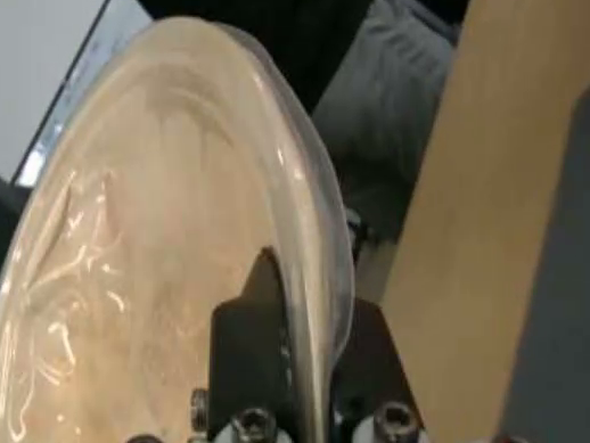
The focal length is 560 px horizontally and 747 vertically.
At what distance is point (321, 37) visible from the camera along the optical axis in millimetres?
1062

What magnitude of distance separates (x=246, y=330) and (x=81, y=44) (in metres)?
2.807

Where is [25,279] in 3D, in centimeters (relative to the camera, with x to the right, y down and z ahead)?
(-9.3, 1.5, 18.2)

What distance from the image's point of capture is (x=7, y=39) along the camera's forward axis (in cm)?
253.2

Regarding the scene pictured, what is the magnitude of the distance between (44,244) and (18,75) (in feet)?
8.796

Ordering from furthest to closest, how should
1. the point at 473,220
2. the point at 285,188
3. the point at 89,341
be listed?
the point at 473,220 → the point at 89,341 → the point at 285,188

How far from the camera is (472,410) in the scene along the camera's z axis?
481 millimetres

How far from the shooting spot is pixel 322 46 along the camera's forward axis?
1.066 m

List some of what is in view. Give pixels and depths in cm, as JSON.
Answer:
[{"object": "bowl", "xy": [146, 279], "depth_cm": 17.3}]

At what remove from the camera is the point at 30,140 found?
8.180 ft

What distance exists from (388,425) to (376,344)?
2.5 cm

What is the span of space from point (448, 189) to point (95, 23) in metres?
2.381

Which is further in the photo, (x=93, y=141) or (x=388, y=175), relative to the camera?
(x=388, y=175)

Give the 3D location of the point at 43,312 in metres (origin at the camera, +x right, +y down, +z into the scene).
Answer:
(-0.085, 0.023, 0.178)

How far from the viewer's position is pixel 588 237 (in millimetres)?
457

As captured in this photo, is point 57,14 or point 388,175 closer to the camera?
point 388,175

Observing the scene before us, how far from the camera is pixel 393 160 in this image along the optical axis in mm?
1147

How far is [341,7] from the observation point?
106.7 cm
